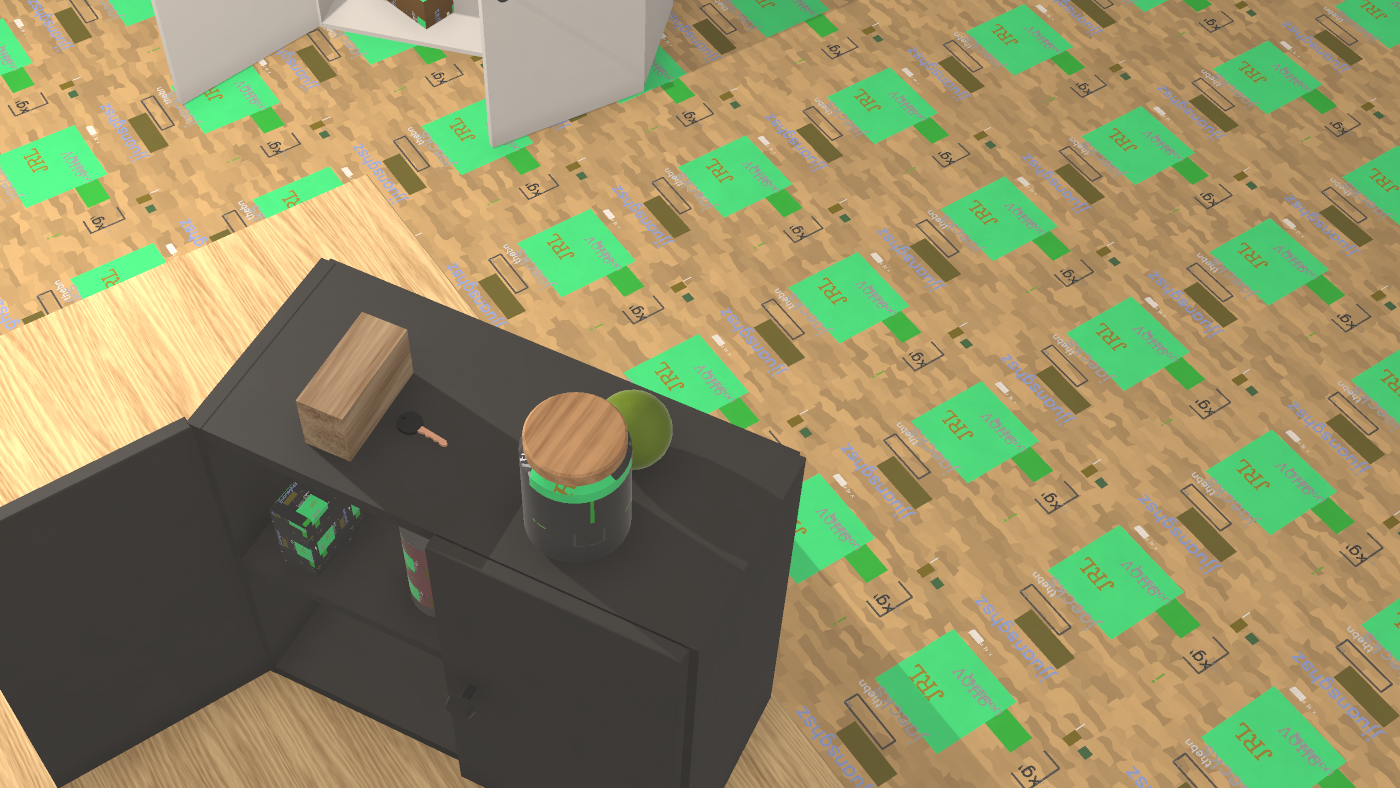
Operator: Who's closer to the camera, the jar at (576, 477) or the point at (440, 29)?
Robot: the jar at (576, 477)
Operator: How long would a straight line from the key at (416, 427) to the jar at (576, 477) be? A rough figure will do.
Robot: 0.2 m
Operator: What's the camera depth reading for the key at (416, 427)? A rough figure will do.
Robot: 1.5 m
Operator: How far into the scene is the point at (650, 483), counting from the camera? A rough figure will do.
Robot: 1.5 m
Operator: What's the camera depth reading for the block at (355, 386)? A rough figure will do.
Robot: 1.5 m
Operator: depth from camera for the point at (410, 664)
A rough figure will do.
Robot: 1.9 m
